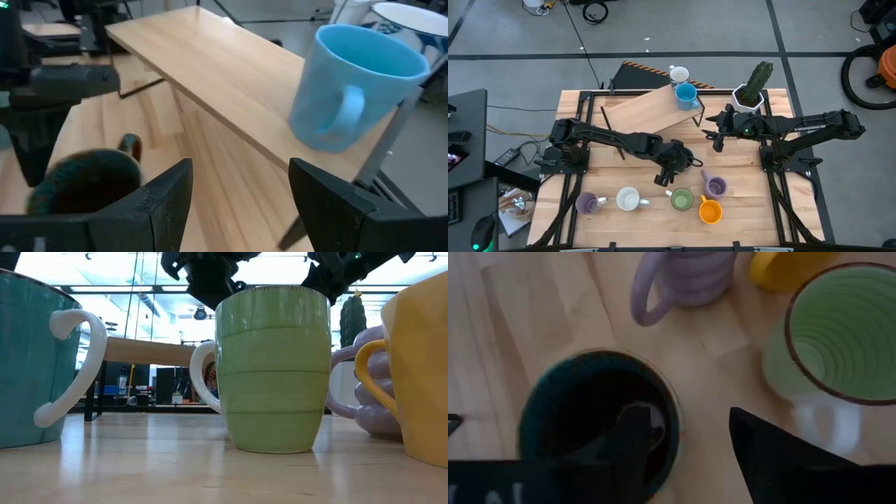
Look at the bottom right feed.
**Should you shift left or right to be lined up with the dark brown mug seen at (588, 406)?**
Left.

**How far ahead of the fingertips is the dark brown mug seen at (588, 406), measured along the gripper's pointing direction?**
6.9 centimetres.

